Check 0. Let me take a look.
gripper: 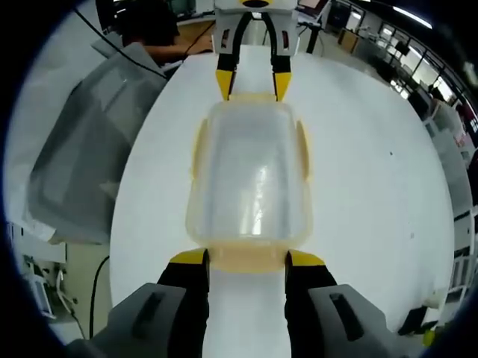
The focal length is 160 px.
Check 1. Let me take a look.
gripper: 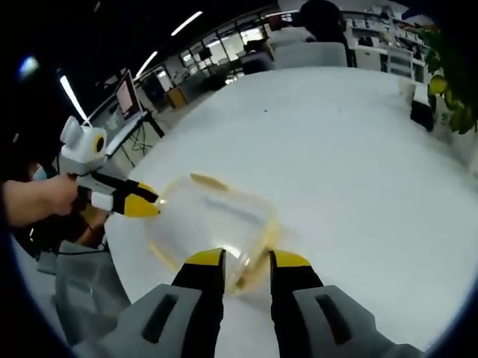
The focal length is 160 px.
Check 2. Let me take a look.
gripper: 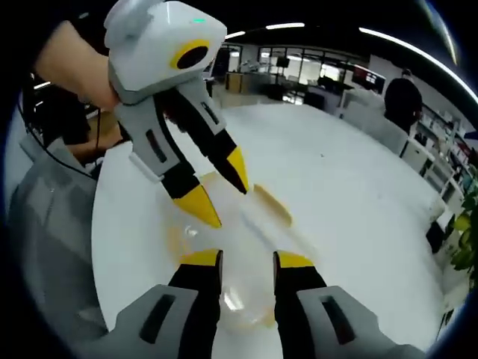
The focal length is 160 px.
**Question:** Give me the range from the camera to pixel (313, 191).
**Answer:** 29.9 centimetres

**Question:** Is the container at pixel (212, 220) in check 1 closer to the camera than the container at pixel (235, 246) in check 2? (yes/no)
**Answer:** no

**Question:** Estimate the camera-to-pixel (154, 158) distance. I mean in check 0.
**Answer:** 23.8 centimetres

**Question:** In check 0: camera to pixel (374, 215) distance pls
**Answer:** 20.6 centimetres

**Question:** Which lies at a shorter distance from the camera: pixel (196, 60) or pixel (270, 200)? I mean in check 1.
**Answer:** pixel (270, 200)

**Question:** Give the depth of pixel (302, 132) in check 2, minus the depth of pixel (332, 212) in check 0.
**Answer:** 32.6 centimetres

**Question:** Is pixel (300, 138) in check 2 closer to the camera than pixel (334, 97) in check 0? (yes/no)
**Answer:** no

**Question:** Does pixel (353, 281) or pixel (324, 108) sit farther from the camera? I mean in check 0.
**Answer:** pixel (324, 108)

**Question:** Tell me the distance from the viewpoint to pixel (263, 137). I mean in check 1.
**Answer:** 34.1 centimetres

